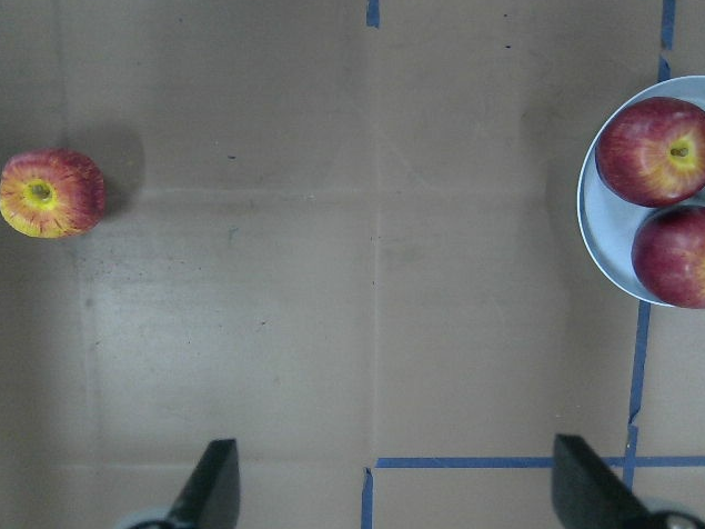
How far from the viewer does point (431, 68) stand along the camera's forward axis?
1.357 ft

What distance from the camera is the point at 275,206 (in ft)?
1.410

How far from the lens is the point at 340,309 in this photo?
444 mm

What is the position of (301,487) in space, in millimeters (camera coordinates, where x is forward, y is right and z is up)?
(469, -47, -203)

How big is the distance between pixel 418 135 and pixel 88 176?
0.256 meters

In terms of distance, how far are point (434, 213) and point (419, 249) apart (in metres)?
0.032

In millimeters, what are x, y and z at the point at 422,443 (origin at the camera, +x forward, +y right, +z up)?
(463, 63, -161)

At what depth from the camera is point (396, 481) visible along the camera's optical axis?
46.9 centimetres

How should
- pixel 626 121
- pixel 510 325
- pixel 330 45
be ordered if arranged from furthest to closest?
pixel 510 325 → pixel 330 45 → pixel 626 121

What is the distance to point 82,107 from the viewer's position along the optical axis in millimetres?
417

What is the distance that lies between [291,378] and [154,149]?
22.4 centimetres

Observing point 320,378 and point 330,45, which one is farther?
point 320,378

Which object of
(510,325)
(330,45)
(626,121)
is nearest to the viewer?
(626,121)

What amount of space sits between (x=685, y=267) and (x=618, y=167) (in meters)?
0.088

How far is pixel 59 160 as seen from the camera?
0.366 m

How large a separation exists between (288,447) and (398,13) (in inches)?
14.88

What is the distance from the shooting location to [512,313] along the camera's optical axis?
0.445 meters

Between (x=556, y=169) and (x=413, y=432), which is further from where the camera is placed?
(x=413, y=432)

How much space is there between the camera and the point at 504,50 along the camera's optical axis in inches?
16.21

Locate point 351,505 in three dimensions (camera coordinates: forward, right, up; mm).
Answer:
(472, -1, -221)

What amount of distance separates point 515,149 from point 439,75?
0.286 feet

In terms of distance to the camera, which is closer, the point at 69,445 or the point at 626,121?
the point at 626,121

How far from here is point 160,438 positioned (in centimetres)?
46.0
